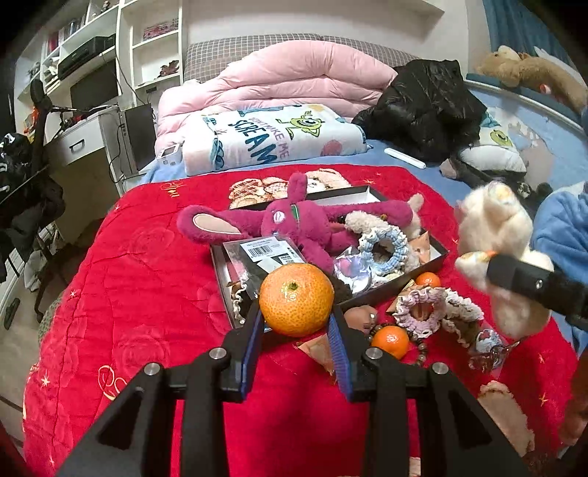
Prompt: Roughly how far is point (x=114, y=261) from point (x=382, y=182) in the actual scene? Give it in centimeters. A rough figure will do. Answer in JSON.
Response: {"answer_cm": 60}

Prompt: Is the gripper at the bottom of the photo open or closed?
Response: The gripper is partly open, with its fingers apart around an orange fruit.

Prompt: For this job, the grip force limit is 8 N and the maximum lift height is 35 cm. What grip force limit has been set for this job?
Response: 8 N

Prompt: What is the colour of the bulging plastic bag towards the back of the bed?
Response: The plastic bag is black.

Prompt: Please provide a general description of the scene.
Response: The scene shows a bedroom in which a bed is partly covered by a red blanket, with a tray of plush toys, hair accessories and other small items resting on it. A pink comforter, a white patterned pillow and a black plastic bag lie towards the back of the bed. Black gripper fingers extend into the foreground, and a desk and white shelves stand to the left.

